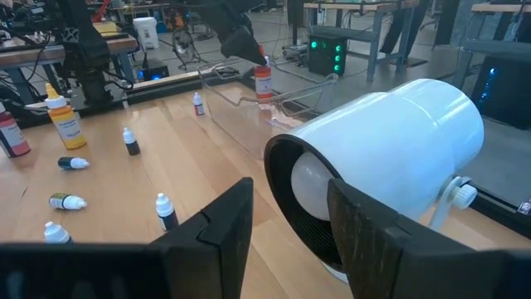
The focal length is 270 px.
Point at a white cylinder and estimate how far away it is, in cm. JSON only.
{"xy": [144, 24], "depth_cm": 354.4}
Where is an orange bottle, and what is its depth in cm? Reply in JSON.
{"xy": [61, 115], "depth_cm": 46.0}
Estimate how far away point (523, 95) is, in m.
2.16
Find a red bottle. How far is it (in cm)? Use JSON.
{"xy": [15, 146], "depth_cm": 47.0}
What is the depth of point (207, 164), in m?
0.42
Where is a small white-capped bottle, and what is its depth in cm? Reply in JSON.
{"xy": [56, 233], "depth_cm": 26.1}
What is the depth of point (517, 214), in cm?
27.2
